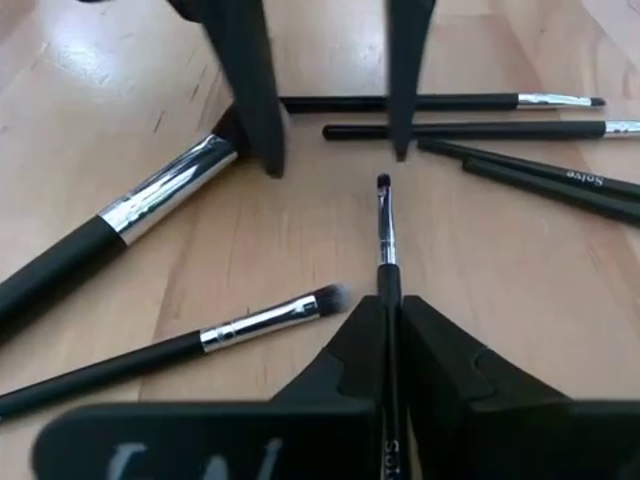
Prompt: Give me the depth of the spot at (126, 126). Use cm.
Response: roughly 17.1 centimetres

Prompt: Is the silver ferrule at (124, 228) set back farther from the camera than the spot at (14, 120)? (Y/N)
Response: N

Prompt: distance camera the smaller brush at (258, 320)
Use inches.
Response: roughly 4.4 inches

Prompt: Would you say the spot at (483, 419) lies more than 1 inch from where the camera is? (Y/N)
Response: Y

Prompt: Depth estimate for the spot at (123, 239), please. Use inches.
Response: roughly 5.2 inches

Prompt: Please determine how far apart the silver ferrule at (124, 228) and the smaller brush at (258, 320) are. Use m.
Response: roughly 0.051 metres

